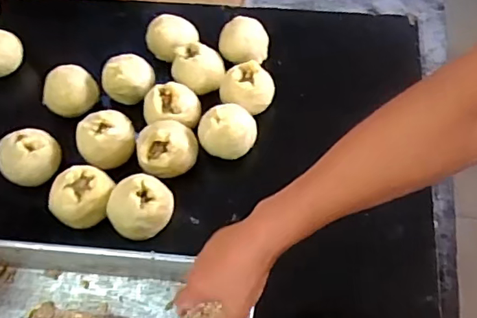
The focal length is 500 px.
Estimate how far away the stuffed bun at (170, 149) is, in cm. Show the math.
Opposite edges: (135, 149), (198, 149)
Actual span ≈ 8.3 cm
Apparent span = 198 - 135 = 63 px
Distance = focal length * actual span / apparent span = 500 * 8.3 / 63 = 65.9 cm
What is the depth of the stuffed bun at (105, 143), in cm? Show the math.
Opposite edges: (106, 109), (106, 171)
Actual span ≈ 8.3 cm
Apparent span = 171 - 109 = 62 px
Distance = focal length * actual span / apparent span = 500 * 8.3 / 62 = 66.9 cm
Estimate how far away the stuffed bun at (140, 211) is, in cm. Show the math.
Opposite edges: (106, 207), (174, 207)
Actual span ≈ 8.3 cm
Apparent span = 174 - 106 = 68 px
Distance = focal length * actual span / apparent span = 500 * 8.3 / 68 = 61.0 cm
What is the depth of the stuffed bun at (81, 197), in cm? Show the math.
Opposite edges: (48, 196), (110, 196)
Actual span ≈ 7.7 cm
Apparent span = 110 - 48 = 62 px
Distance = focal length * actual span / apparent span = 500 * 7.7 / 62 = 62.1 cm
